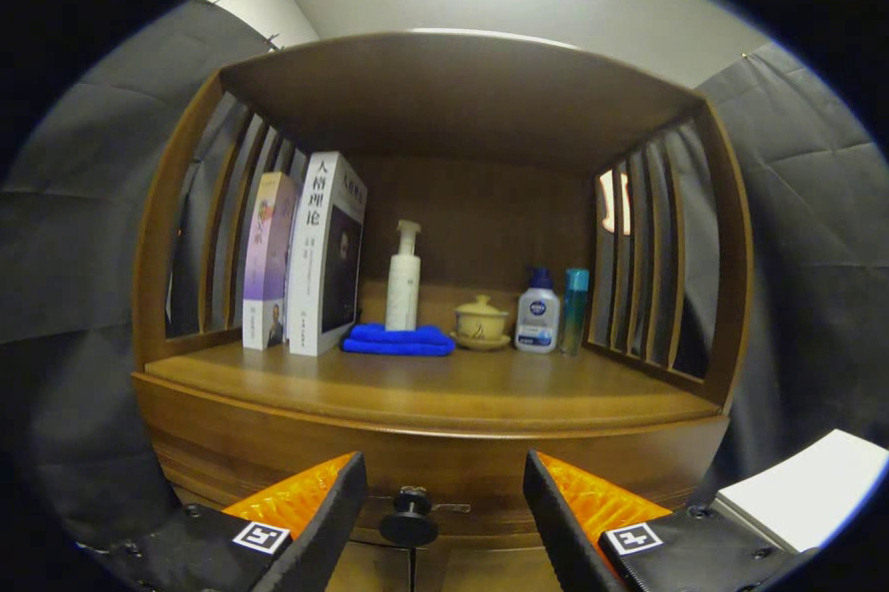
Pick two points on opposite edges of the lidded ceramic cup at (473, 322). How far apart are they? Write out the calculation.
Physical size ~ 7.2 cm
Opposite edges: (455, 322), (508, 322)
Size in pixels = 508 - 455 = 53 px
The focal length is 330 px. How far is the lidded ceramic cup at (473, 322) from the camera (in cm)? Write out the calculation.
Distance = focal length * physical size / size in pixels = 330 * 7.2 / 53 = 44.8 cm
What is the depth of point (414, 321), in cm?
44.5
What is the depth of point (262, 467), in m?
0.19
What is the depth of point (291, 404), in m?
0.20
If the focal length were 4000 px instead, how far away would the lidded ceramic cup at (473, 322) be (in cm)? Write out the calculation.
Distance = focal length * physical size / size in pixels = 4000 * 7.2 / 53 = 543.4 cm
